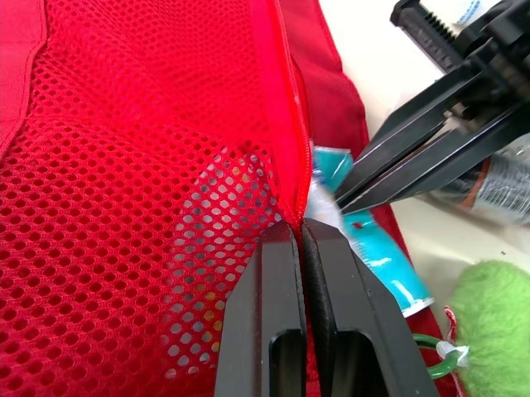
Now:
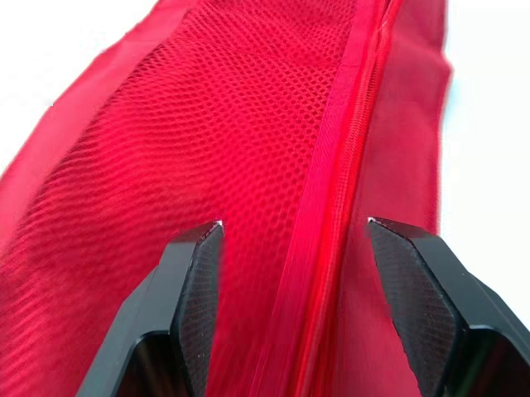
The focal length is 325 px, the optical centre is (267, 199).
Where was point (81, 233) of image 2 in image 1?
out of view
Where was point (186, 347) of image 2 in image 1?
on the gripper
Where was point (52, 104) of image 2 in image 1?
out of view
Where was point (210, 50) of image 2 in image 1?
out of view
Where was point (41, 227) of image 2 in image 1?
out of view
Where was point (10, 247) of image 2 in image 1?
out of view
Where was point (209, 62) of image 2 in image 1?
out of view
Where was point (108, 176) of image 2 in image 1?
out of view
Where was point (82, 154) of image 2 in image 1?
out of view
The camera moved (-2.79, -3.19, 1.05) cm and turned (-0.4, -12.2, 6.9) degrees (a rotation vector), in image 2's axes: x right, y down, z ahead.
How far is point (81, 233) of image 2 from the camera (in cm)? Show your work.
Same point in image 1: out of view, so can't triangulate
Depth by eye ≈ 11.3 cm
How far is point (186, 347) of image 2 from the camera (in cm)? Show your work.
Same point in image 1: it moves with the camera, so can't triangulate
Depth by eye ≈ 6.3 cm
